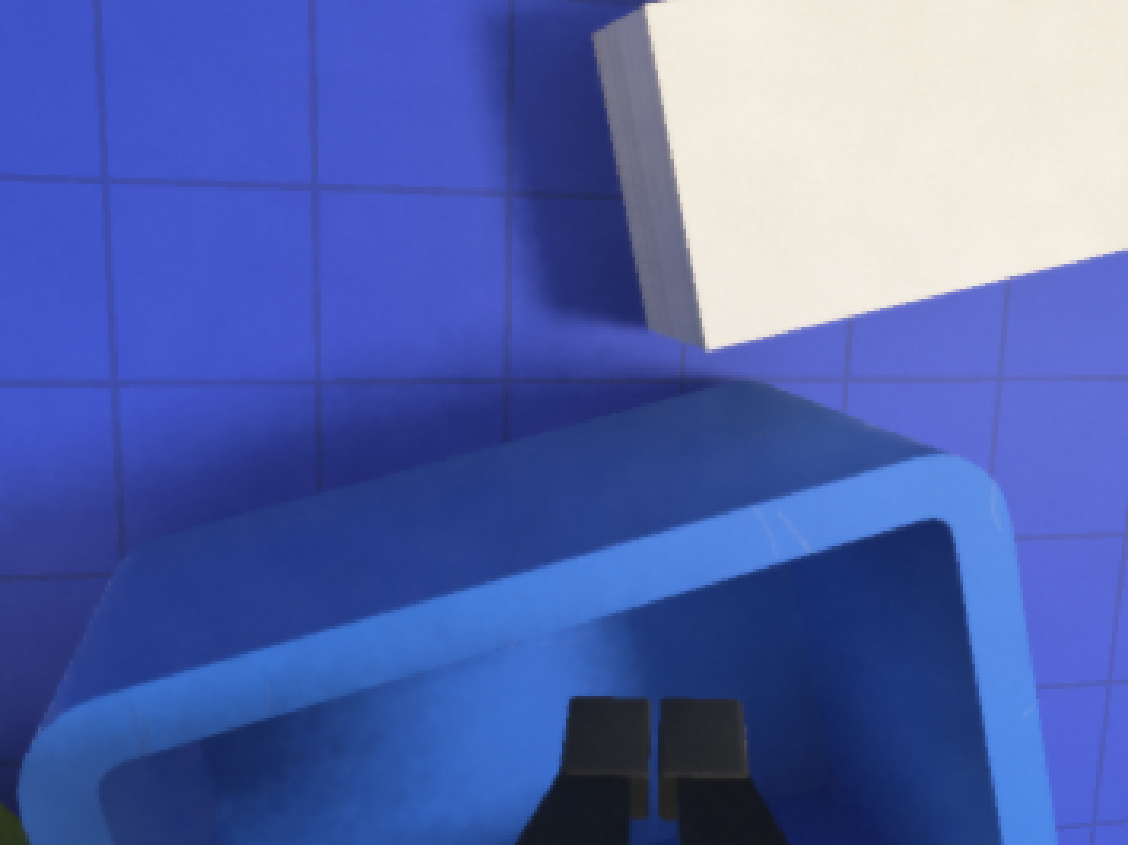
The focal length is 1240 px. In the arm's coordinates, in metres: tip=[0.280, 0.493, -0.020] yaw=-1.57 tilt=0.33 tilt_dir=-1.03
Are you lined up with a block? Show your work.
Block: pixel (1037, 100)
Going straight down, the gripper lands at: (590, 627)
Gap right in the image ≈ 0.059 m
Gap up in the image ≈ 0.082 m
Image right, in the arm's axes = (cos(yaw), sin(yaw)) = (cos(-1.57), sin(-1.57)) = (0.001, -1.000)
Image up, in the arm's axes = (-sin(yaw), cos(yaw)) = (1.000, 0.001)
Move = gap right × image right + gap up × image up = 0.059 × (0.001, -1.000) + 0.082 × (1.000, 0.001) = (0.082, -0.059) m
Goal = tip + move = (0.280, 0.493) + (0.082, -0.059) = (0.362, 0.434) m
Length of the move = √(0.082² + (-0.059)²) = 0.101 m
Lined up (within 0.02 m)? 0.101 ≥ 0.02, so no
